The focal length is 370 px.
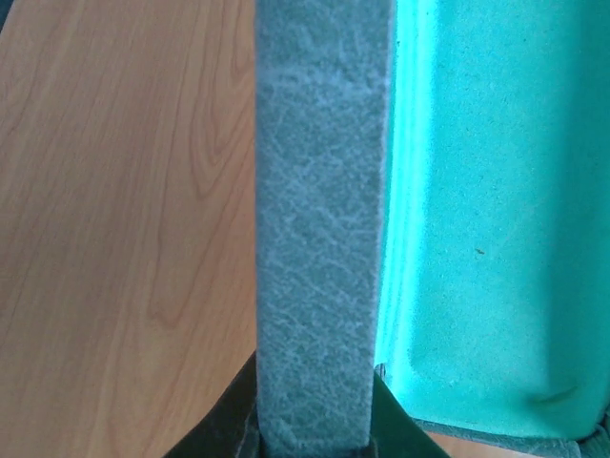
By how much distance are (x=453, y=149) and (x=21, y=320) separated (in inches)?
11.68

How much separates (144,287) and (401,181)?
0.677ft

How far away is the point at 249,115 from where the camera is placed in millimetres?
277

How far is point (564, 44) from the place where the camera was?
10.7 centimetres

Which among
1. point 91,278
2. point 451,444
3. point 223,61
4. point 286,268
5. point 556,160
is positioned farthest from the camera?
point 223,61

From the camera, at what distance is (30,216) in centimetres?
27.1

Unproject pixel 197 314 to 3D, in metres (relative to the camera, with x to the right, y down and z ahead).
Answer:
(-0.072, 0.058, 0.256)

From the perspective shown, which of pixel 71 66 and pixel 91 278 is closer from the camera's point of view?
pixel 91 278

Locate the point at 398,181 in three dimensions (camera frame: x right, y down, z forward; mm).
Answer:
(32, -16, 122)

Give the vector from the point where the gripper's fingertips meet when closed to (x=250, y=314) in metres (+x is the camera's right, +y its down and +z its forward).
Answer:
(-0.037, 0.023, 0.160)

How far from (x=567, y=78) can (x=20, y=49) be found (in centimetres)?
36.6

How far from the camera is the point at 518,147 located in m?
0.113

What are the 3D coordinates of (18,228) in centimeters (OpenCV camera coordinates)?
(-20.7, -0.1, 26.9)

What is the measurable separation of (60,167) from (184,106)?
103 millimetres

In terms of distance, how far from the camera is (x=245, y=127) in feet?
0.904

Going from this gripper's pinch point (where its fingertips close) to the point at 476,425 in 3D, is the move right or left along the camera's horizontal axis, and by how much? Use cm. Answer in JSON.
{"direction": "right", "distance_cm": 5.3}

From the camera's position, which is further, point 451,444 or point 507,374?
point 451,444

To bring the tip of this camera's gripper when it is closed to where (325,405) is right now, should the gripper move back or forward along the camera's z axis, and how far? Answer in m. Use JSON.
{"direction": "back", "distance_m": 0.045}

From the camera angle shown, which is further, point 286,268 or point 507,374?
point 507,374

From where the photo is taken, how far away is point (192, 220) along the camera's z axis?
266mm

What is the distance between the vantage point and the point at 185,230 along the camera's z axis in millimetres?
265

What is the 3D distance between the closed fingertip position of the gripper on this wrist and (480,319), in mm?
62

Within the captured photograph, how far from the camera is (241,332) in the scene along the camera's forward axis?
25.3cm

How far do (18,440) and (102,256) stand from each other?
13.2 centimetres

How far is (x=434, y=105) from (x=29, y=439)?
31.5 centimetres

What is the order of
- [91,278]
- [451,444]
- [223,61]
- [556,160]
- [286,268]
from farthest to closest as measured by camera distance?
[223,61]
[91,278]
[451,444]
[556,160]
[286,268]

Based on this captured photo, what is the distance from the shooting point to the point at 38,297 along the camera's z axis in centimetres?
26.1
